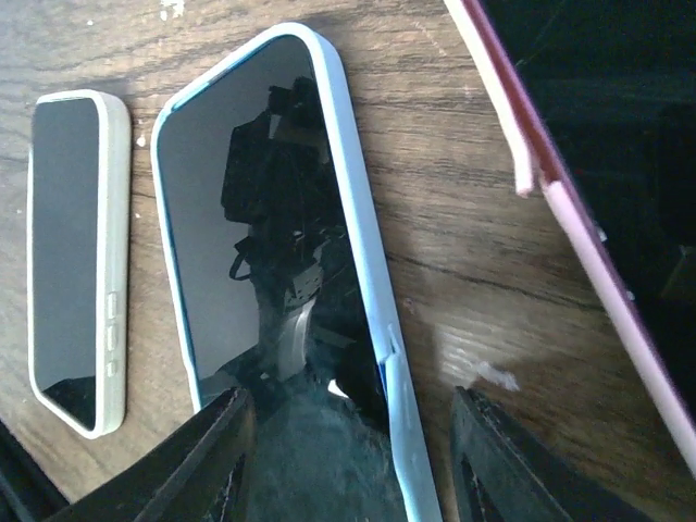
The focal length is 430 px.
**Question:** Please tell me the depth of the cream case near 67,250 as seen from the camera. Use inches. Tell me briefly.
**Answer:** About 7.5 inches.

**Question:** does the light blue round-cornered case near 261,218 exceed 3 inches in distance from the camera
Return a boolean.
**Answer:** True

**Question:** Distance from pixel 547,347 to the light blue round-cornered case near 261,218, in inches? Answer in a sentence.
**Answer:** It's about 3.1 inches.

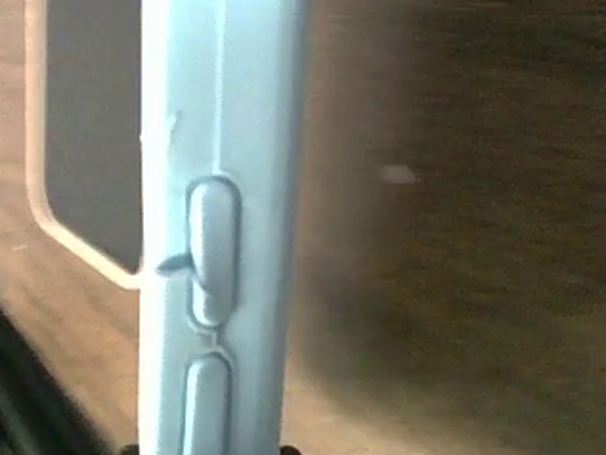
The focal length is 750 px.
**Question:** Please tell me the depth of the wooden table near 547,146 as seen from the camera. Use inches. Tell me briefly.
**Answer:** About 4.1 inches.

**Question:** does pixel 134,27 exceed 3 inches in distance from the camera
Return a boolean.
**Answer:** True

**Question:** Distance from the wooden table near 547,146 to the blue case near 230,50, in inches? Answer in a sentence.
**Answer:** It's about 2.3 inches.

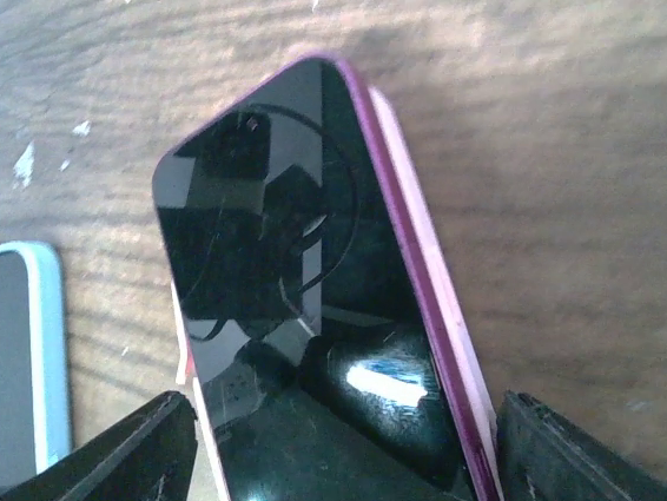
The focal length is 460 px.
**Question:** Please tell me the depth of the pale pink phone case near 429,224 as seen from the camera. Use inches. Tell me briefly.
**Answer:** About 4.0 inches.

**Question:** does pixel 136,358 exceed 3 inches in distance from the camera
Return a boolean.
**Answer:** True

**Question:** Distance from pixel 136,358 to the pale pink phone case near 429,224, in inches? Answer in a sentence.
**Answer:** It's about 4.6 inches.

